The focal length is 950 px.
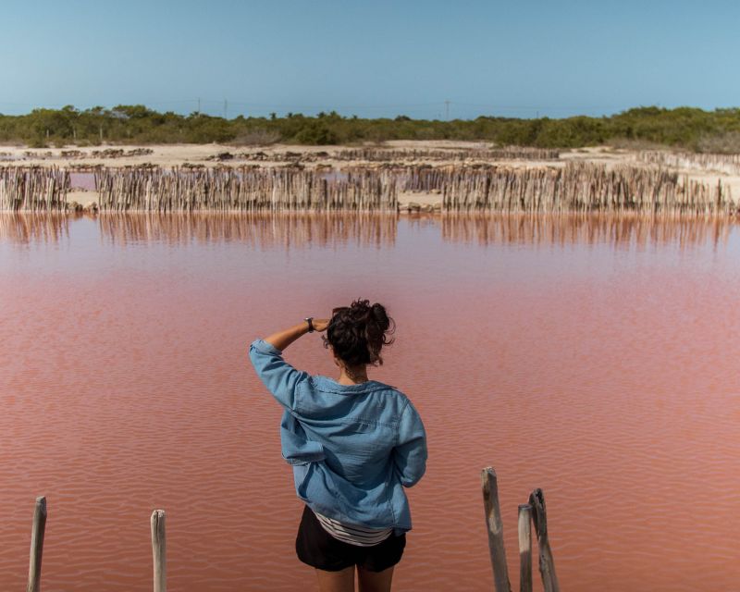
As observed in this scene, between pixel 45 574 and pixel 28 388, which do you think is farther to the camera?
pixel 28 388

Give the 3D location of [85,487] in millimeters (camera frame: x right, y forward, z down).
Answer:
(-1373, 4582, 927)

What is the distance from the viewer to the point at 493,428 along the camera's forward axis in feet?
18.0

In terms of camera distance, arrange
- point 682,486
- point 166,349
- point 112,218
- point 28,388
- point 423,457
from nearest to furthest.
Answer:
point 423,457 → point 682,486 → point 28,388 → point 166,349 → point 112,218

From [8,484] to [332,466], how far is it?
2686 millimetres

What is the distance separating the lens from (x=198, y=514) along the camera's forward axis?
170 inches

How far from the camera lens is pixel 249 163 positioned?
28750 mm

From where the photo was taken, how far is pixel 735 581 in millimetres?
3832

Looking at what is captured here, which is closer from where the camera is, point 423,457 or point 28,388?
point 423,457

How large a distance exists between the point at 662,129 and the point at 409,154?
15.1 metres

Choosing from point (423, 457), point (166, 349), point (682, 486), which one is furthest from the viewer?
point (166, 349)

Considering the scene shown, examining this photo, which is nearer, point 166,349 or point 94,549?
point 94,549

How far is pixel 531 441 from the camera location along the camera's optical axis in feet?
17.3

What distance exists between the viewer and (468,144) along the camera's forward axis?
142 feet

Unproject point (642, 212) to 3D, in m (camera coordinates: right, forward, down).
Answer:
(4.89, 17.05, -1.50)

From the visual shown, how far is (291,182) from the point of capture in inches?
655

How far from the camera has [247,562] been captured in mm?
3918

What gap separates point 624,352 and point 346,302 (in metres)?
2.96

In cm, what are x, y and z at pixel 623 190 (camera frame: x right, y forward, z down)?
(455, 1702, -190)

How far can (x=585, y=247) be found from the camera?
523 inches

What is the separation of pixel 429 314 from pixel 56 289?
3.92m

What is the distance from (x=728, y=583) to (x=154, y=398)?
11.8ft

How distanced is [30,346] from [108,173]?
33.6 ft
